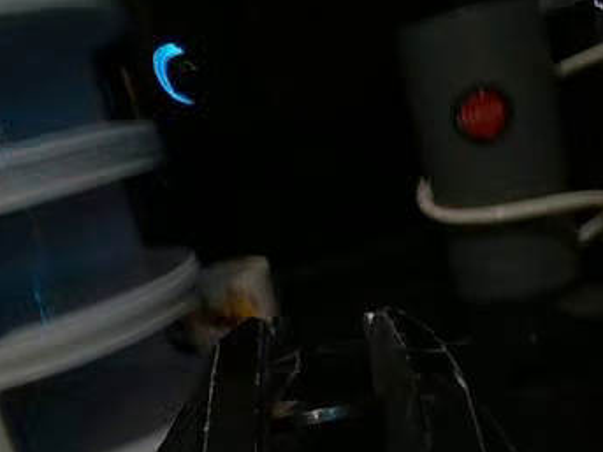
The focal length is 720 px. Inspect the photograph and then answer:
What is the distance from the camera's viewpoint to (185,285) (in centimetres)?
47.2

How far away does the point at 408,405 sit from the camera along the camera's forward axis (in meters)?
0.089

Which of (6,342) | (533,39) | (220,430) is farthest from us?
(533,39)

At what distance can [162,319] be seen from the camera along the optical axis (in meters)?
0.446

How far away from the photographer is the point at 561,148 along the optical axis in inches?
22.88

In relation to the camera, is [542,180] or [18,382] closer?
[18,382]

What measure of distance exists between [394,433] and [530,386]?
377mm

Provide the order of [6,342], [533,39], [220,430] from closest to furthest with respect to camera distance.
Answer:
1. [220,430]
2. [6,342]
3. [533,39]

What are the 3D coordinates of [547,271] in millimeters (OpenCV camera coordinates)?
(200, 38, 589)

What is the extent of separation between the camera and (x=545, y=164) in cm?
57.0

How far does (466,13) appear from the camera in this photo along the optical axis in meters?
0.545

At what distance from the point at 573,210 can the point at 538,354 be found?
0.143 meters

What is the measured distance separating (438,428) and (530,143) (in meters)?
0.515

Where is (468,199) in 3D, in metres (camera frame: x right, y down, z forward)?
(0.133, -0.021, 0.581)

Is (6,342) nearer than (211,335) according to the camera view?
Yes

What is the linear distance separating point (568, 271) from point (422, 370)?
546mm

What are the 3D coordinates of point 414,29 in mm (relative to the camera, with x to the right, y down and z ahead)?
(86, -153, 564)

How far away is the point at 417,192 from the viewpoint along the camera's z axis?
63.1cm

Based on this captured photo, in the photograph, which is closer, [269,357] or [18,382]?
[269,357]

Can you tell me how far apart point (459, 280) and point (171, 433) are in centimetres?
55.3

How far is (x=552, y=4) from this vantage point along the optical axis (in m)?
0.553

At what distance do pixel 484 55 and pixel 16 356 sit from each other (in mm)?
392

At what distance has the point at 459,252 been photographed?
60.5 centimetres
